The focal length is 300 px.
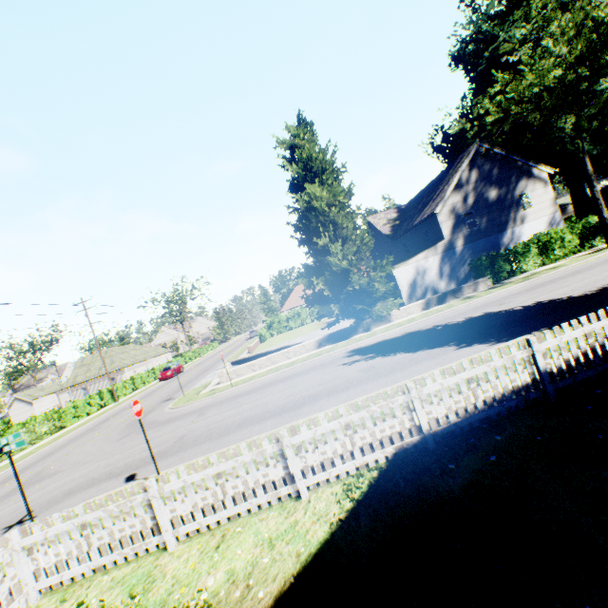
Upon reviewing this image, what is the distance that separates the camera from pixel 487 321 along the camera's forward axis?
1303 centimetres

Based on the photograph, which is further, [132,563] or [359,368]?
[359,368]

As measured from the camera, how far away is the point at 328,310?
67.7 feet

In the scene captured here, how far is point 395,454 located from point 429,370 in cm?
470

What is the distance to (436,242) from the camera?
26.6 meters

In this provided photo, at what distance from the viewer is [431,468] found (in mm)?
5125

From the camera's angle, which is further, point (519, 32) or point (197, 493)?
point (519, 32)

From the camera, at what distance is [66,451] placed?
16.9m

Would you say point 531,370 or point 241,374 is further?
point 241,374

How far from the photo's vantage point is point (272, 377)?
1741 cm

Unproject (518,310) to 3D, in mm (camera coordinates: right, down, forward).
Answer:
(9260, 267, 13141)

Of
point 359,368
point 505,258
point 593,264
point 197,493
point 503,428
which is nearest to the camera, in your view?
point 503,428

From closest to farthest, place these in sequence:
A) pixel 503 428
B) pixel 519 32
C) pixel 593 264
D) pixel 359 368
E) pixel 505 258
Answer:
1. pixel 503 428
2. pixel 359 368
3. pixel 593 264
4. pixel 505 258
5. pixel 519 32

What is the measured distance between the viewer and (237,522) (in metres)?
5.52

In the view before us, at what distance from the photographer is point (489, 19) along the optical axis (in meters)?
27.7

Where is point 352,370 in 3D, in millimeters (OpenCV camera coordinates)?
(2058, 2818, 12789)

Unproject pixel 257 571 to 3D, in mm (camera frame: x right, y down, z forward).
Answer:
(-649, 3770, 4285)

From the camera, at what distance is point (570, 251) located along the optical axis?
2256 cm

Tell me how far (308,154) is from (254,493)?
20.1 meters

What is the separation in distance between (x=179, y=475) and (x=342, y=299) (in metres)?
15.1

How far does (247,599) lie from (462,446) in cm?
407

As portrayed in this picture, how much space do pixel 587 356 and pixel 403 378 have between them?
15.7 ft

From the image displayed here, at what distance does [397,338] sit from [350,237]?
7.98 metres
